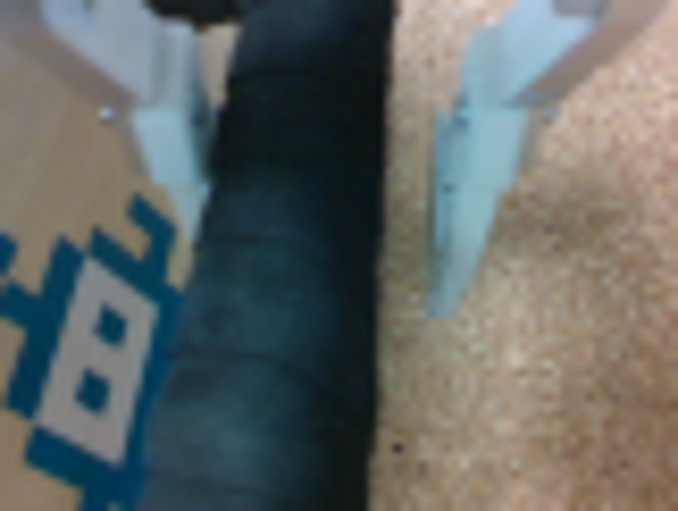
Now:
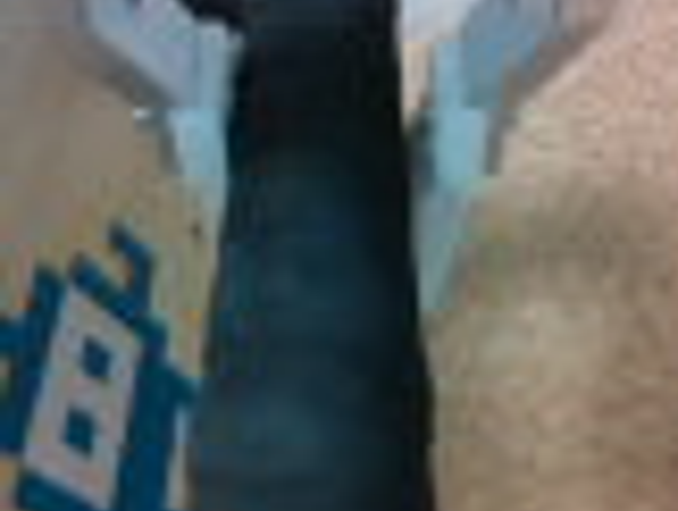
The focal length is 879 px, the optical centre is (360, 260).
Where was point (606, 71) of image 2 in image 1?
out of view
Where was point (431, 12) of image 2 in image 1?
out of view
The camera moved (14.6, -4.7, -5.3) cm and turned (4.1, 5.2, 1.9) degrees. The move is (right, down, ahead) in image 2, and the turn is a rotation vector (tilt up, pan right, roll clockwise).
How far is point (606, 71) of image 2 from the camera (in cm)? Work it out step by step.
Same point in image 1: out of view, so can't triangulate
Depth ≈ 31.5 cm
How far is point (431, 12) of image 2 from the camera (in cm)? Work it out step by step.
Same point in image 1: out of view, so can't triangulate
Depth ≈ 37.2 cm
